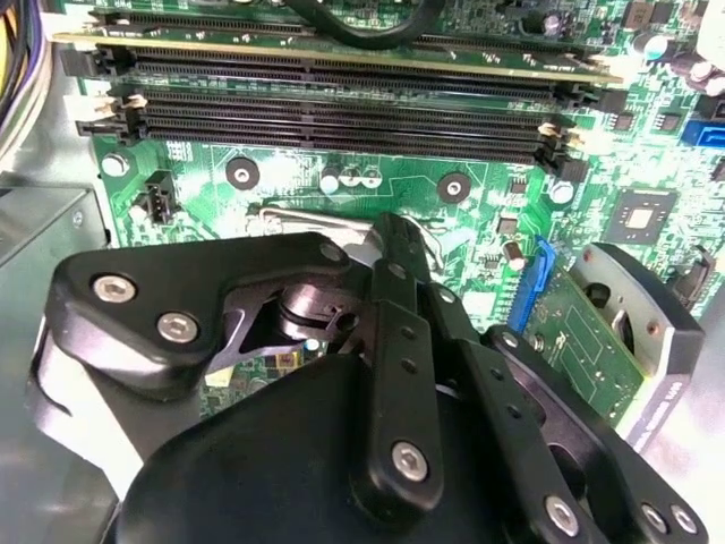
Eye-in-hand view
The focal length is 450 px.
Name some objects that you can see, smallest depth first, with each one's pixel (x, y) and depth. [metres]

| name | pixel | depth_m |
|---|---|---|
| black cable | [349, 39] | 0.104 |
| green expansion card | [504, 126] | 0.144 |

